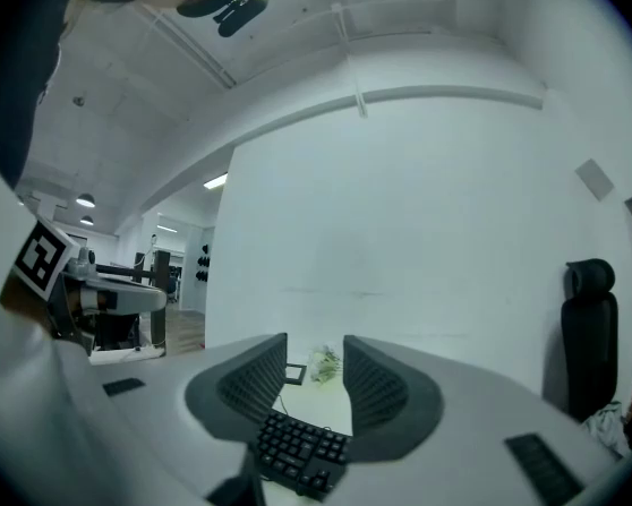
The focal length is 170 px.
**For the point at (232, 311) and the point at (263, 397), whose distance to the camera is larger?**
the point at (232, 311)

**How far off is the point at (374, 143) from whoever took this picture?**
29.2 in

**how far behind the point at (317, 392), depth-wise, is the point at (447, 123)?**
7.2 in

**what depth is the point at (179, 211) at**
144.7 in

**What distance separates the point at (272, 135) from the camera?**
41.5 in

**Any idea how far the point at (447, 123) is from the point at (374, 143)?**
16.1 in

